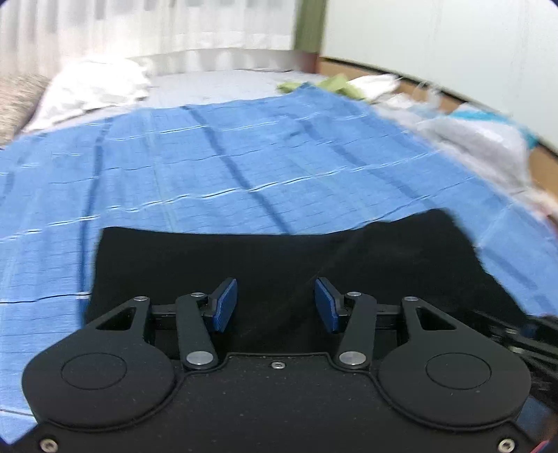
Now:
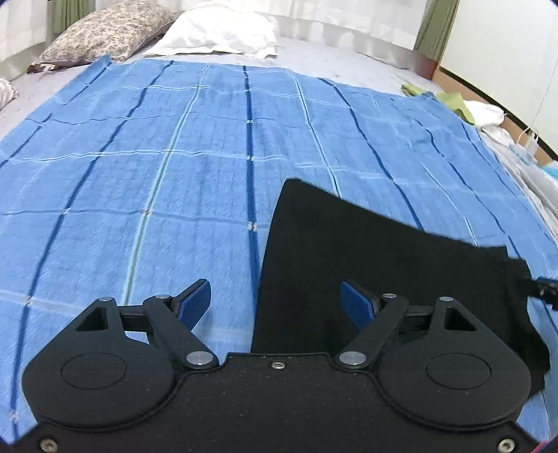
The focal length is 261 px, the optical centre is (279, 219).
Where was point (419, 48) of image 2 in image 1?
[299, 46]
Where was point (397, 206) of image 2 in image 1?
[253, 217]
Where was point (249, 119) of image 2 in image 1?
[96, 175]
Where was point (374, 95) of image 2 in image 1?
[241, 104]
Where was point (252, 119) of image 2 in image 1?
[98, 174]
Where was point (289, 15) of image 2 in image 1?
[160, 52]
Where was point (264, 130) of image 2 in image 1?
[104, 182]
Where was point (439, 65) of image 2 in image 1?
[320, 56]
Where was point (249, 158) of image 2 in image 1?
[84, 218]
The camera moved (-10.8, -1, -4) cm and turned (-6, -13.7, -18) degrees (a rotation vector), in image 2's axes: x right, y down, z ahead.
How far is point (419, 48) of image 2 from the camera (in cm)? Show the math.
In image 1: (299, 46)
Lens distortion: too large to triangulate
Depth by eye ≈ 119.3 cm
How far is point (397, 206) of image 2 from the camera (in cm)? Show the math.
In image 1: (253, 217)
Lens distortion: too large to triangulate
Depth by eye ≈ 30.8 cm
